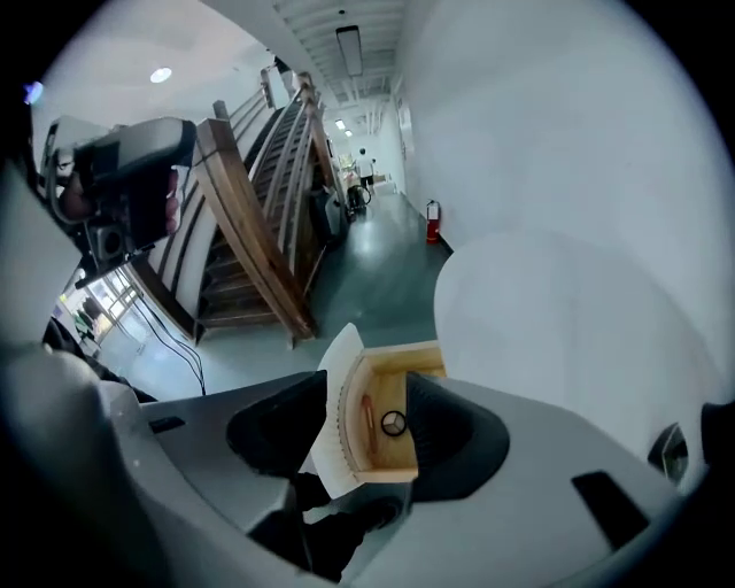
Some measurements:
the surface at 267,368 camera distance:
1.044 metres
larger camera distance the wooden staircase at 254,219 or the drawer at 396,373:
the wooden staircase
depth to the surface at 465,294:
0.213 metres
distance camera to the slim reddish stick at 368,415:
0.312 metres
